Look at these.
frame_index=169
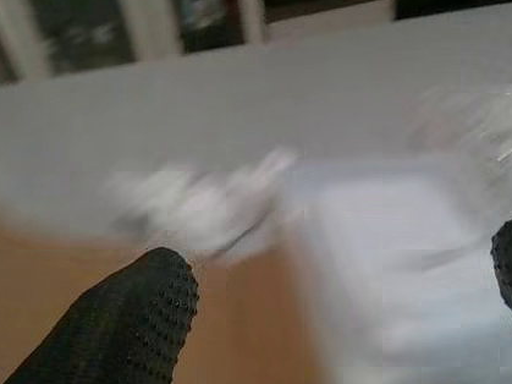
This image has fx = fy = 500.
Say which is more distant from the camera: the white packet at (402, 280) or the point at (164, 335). The white packet at (402, 280).
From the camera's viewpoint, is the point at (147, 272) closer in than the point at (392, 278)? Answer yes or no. Yes.
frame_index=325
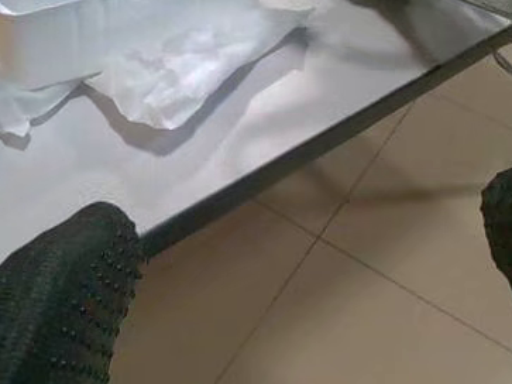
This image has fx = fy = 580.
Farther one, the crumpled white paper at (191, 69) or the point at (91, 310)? The crumpled white paper at (191, 69).
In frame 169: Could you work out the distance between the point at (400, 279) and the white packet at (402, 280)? About 0.1 centimetres.
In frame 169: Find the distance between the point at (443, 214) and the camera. About 20.6 centimetres.
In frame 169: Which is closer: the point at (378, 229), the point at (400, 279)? The point at (400, 279).
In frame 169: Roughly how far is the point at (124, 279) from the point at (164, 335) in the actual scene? About 1.2 centimetres.
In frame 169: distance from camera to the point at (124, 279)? About 8.1 centimetres.
